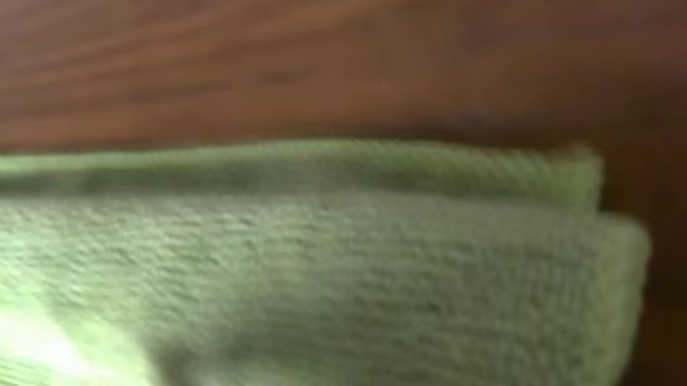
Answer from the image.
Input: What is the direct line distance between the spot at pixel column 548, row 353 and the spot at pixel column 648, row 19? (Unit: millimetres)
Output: around 50 millimeters
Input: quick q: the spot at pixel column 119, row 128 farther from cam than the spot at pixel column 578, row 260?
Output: yes
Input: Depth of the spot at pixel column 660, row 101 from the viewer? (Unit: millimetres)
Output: around 94 millimeters
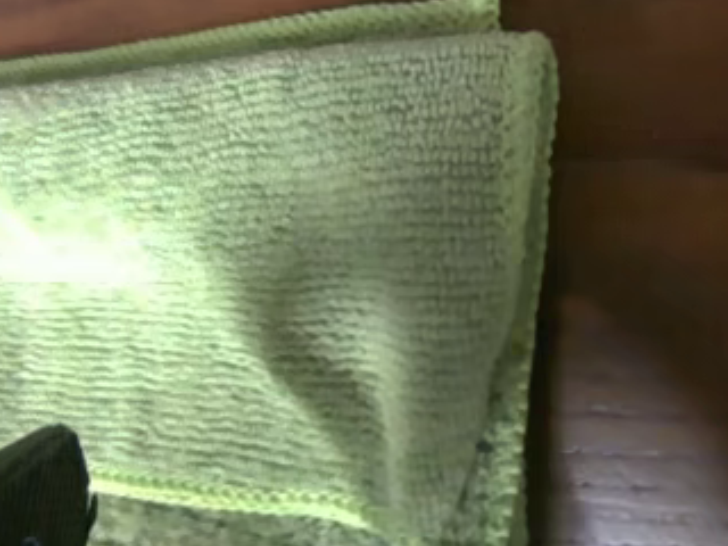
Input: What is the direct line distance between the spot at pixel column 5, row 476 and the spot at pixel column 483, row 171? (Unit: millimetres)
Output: around 67 millimeters
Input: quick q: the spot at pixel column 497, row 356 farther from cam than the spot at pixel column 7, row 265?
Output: no
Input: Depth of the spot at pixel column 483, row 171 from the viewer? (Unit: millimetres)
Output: around 97 millimeters
